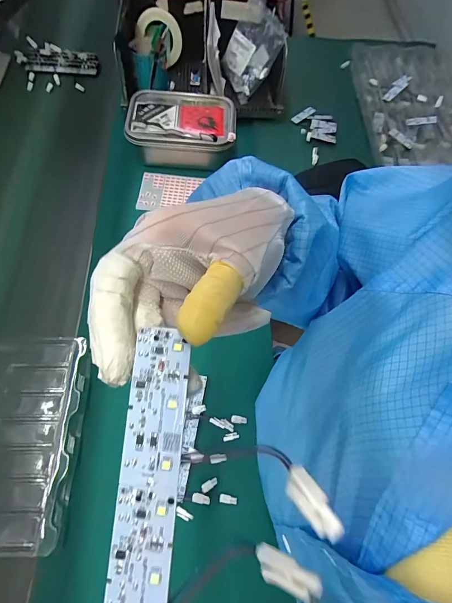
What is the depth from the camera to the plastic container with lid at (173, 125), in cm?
75.0
